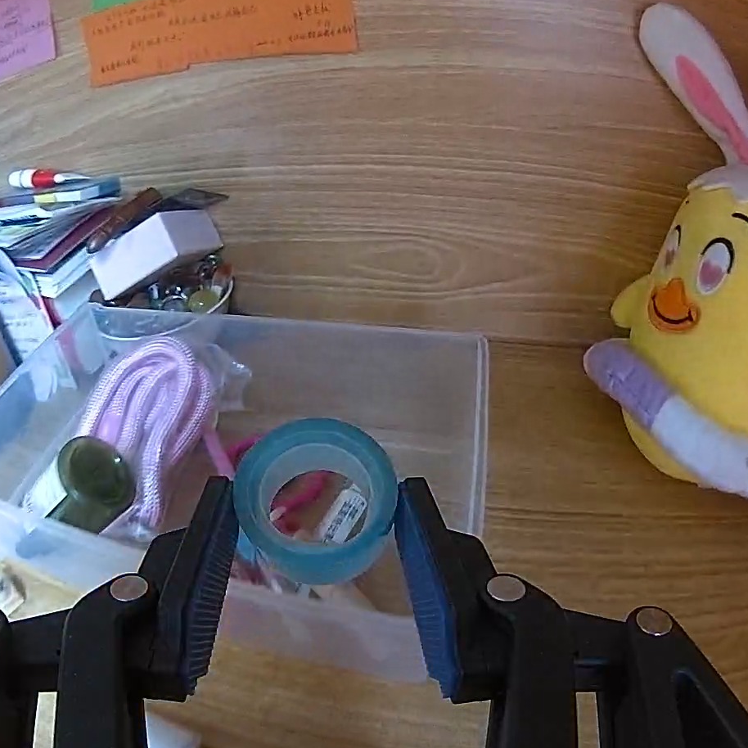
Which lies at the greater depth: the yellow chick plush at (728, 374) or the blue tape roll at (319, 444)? It would be the yellow chick plush.
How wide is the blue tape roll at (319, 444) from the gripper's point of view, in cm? Maybe 4.0 cm.
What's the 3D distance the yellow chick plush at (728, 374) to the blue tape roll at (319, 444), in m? The distance is about 0.198 m.
